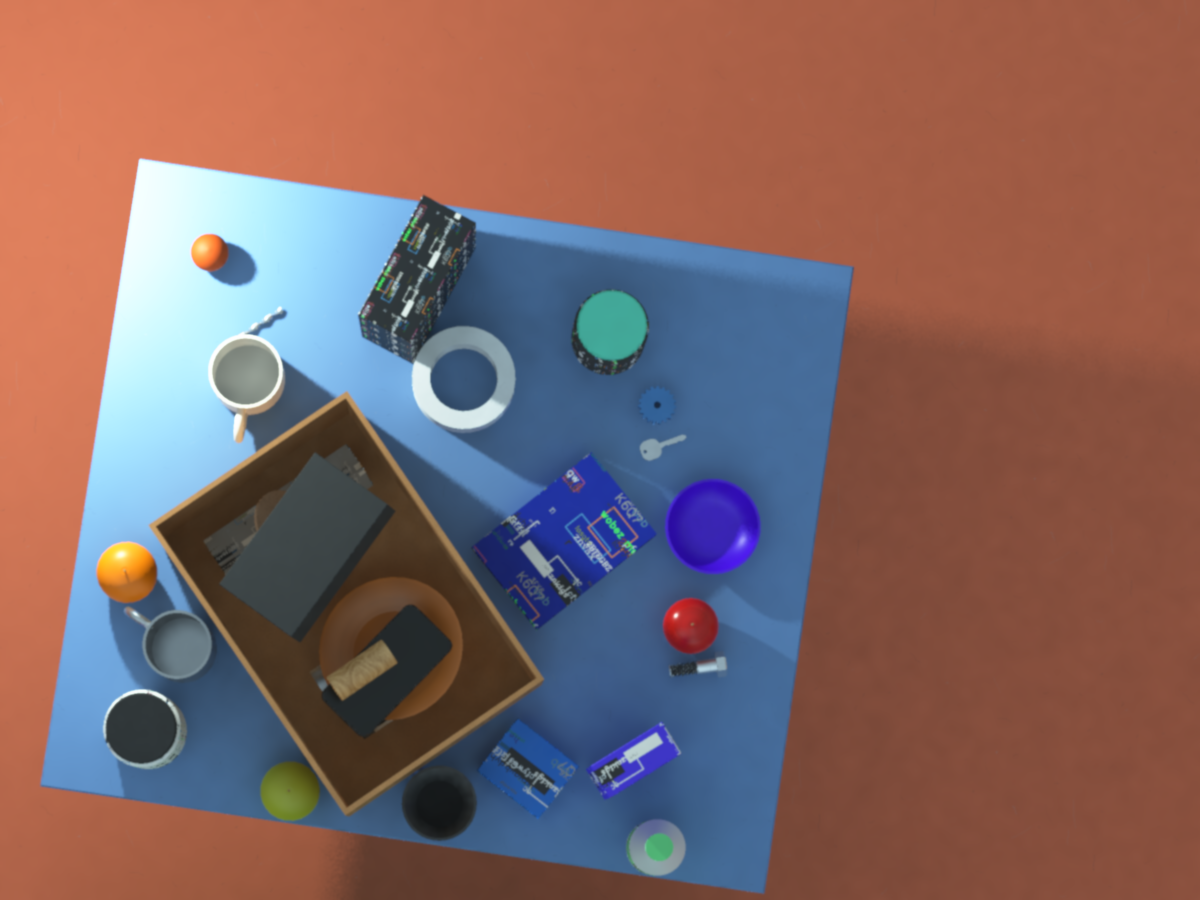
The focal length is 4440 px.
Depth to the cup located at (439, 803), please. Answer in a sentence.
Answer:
It's about 16.3 feet away.
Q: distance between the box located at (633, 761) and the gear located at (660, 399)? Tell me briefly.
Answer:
Estimated: 1.5 feet.
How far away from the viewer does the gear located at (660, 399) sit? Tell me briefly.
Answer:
Depth: 16.4 feet.
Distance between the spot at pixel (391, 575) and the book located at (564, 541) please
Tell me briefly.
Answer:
0.7 feet
